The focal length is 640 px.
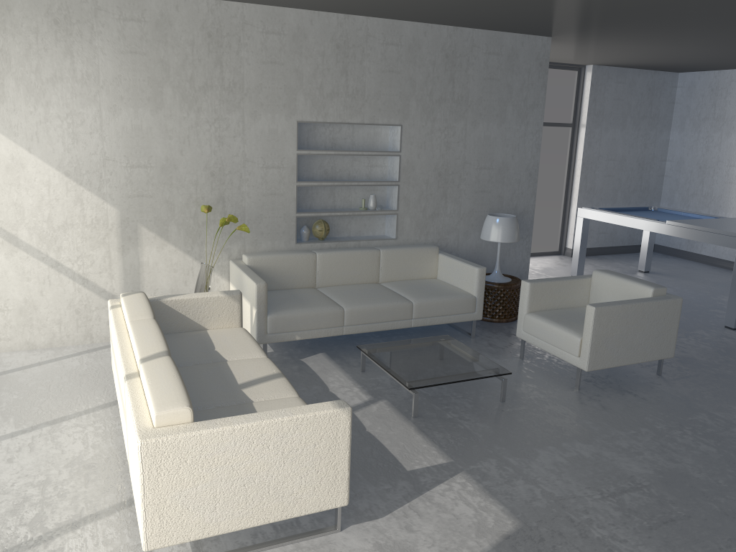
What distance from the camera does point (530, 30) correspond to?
18.0 ft

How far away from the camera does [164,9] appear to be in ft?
14.6

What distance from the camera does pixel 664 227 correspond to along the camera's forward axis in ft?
20.5

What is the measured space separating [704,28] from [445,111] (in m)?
2.11

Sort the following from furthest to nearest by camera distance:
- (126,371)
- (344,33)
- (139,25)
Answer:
(344,33) > (139,25) > (126,371)

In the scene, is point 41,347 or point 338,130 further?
point 338,130

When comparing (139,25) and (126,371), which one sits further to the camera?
(139,25)

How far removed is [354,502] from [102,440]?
56.1 inches

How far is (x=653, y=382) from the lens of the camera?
4.43 meters

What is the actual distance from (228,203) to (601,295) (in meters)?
2.92

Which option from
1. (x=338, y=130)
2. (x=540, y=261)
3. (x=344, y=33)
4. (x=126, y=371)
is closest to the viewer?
(x=126, y=371)

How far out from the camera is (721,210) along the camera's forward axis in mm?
8292

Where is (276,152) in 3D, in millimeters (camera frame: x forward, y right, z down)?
(5011, -721, -975)

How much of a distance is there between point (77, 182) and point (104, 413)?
1.74 meters

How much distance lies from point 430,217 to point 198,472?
3833 mm

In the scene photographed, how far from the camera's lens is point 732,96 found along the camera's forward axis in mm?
8056

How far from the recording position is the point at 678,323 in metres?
4.40

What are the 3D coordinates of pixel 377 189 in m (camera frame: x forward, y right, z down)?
(5.69, 0.09, -0.77)

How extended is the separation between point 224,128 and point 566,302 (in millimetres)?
2895

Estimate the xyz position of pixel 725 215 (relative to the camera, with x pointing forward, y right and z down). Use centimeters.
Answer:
(825, 463, -78)

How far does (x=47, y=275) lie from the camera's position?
4.53 meters

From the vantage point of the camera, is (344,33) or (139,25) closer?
(139,25)

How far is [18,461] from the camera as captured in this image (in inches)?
123
